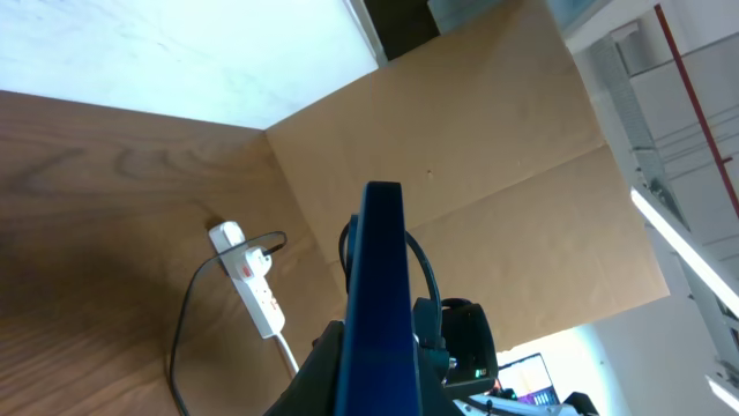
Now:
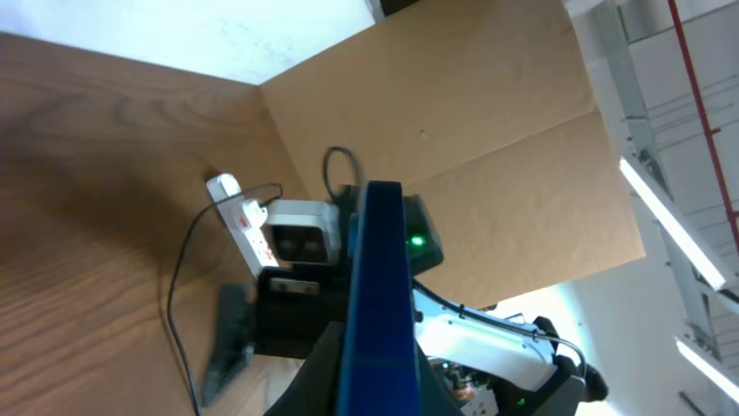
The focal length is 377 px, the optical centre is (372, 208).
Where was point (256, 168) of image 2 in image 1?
[262, 212]
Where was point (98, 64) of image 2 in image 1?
[103, 117]
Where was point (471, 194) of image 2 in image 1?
[481, 234]
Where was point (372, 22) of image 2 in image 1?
[375, 67]
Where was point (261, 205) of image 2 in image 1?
[265, 253]
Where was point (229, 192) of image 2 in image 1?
[232, 241]
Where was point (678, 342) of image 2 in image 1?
[710, 382]
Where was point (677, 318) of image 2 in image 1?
[706, 355]
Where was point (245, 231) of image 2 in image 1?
[248, 281]
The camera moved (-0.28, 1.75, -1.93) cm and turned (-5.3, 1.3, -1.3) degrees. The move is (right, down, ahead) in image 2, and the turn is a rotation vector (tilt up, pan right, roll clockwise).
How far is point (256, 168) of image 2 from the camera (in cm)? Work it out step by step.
Same point in image 1: (262, 212)
Lens distortion: small
Corrected for the turn = (262, 212) rotated by (5.3, -1.3, 1.3) degrees = (253, 174)
Shift in y = 174 - 168 = 6 px, too small to triangulate
Depth: about 83.9 cm
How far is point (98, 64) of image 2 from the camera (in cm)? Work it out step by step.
Same point in image 1: (103, 117)
Lens distortion: small
Corrected for the turn = (103, 117) rotated by (5.3, -1.3, 1.3) degrees = (85, 71)
Shift in x = 85 - 98 = -13 px
Pixels from centre = 85 - 372 = -287 px
Depth = (focal length * move right - pixels from centre * move ahead) / shift = (377 * (-0.28) - (-287) * (-1.93)) / (-13) = (-105.56 - 553.91) / (-13) = -659.47 / (-13) = 50.7 cm
